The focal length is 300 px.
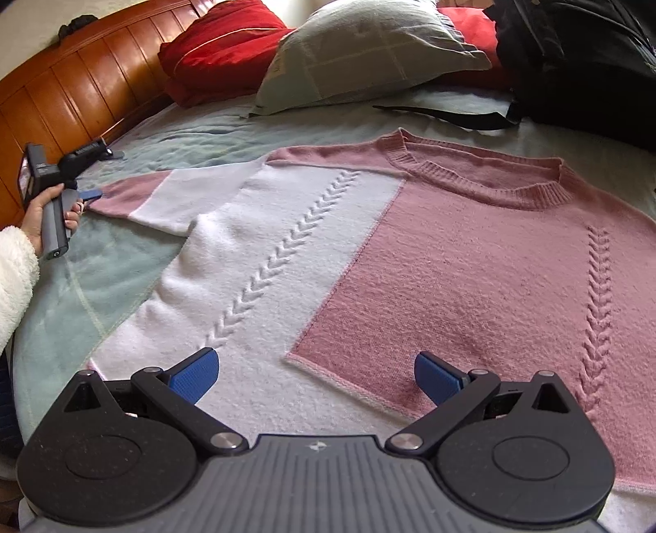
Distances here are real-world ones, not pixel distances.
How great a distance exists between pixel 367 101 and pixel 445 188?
0.307 m

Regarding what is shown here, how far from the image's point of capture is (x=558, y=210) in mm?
198

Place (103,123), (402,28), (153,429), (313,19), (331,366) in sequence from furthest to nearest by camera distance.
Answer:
(103,123)
(313,19)
(402,28)
(331,366)
(153,429)

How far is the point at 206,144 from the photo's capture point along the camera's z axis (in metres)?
0.494

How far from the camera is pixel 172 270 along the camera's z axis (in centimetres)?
25.2

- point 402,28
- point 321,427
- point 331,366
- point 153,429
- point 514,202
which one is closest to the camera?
point 153,429

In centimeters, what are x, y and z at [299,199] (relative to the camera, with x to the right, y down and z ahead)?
(-1.7, -7.9, 28.6)

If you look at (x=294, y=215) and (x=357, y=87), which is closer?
(x=294, y=215)

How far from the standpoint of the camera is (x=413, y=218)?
23.0cm

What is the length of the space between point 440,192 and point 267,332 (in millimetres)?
188

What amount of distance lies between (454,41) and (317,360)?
0.520 m

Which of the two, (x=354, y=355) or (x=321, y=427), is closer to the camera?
(x=321, y=427)

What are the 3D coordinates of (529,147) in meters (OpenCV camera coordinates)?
(0.259, -0.164, 0.280)

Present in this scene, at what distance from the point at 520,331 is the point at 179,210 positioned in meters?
0.360

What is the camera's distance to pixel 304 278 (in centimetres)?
21.6

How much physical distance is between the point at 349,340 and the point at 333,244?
0.083m

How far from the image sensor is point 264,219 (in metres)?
0.273

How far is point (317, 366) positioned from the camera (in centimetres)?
17.0

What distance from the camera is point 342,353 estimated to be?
17.2 centimetres

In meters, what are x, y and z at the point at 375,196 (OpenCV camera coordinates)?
(0.051, -0.075, 0.259)

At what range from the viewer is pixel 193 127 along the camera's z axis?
60.7 centimetres

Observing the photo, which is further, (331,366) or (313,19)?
(313,19)

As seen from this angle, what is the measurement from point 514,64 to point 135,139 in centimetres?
101.1
